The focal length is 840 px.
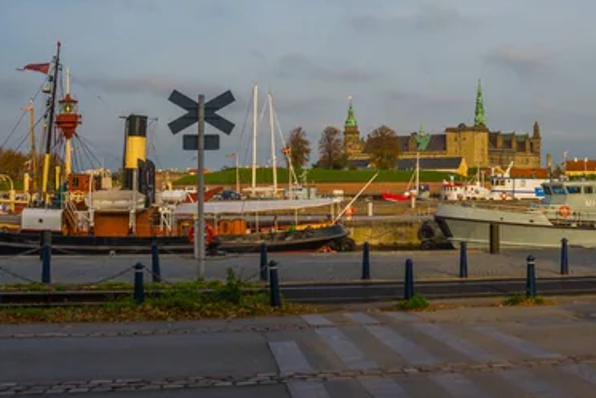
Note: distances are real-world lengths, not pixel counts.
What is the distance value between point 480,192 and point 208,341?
63626 millimetres

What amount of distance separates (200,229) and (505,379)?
9.49 m

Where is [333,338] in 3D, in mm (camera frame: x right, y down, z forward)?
(538, 2131, 12831)

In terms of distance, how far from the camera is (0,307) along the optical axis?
15369 millimetres

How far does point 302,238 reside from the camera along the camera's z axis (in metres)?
37.2

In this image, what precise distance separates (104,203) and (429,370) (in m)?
27.5

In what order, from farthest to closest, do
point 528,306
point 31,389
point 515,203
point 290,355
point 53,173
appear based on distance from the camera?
1. point 515,203
2. point 53,173
3. point 528,306
4. point 290,355
5. point 31,389

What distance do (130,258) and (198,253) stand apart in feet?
35.9

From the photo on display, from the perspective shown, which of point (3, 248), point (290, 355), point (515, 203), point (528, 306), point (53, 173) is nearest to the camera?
point (290, 355)

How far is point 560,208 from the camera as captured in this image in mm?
40929

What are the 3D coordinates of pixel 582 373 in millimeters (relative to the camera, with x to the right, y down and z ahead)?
(3492, 2140, 10297)

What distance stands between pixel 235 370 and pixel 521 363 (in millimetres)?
3694

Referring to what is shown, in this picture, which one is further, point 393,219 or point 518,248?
point 393,219

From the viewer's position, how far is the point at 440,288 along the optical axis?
63.0ft

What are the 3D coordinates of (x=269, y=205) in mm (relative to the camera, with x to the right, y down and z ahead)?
(-1332, 302, 38912)

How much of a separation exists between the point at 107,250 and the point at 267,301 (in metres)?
18.2

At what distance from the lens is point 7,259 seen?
27873 mm

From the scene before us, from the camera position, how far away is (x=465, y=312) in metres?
15.6

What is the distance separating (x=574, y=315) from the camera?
15131 mm

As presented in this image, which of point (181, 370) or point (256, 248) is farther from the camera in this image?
point (256, 248)

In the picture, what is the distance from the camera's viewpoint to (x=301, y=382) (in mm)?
9861

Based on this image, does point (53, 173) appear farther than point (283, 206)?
Yes

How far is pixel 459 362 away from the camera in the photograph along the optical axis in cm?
1096
